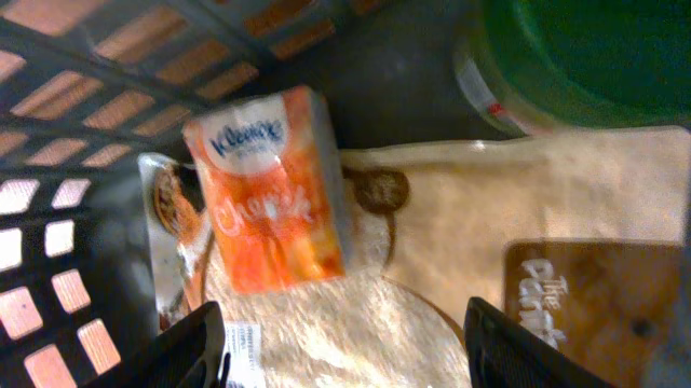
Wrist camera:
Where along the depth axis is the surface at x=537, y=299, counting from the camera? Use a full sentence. The image puts the surface at x=537, y=299 at a depth of 144 millimetres.
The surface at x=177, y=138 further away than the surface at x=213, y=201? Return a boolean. true
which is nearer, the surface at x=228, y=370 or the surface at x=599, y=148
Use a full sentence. When the surface at x=228, y=370 and the surface at x=599, y=148 are compared by distance to the camera, the closer is the surface at x=599, y=148.
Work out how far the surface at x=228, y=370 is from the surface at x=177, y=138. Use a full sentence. In the real scene, the surface at x=228, y=370 and the surface at x=177, y=138 are separated by 116 millimetres, point to point.
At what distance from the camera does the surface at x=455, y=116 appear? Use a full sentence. The distance between the lens and the surface at x=455, y=116 is 148 millimetres.
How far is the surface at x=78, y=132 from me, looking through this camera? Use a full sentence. Along the camera's viewing axis, the surface at x=78, y=132 is 133 millimetres out.
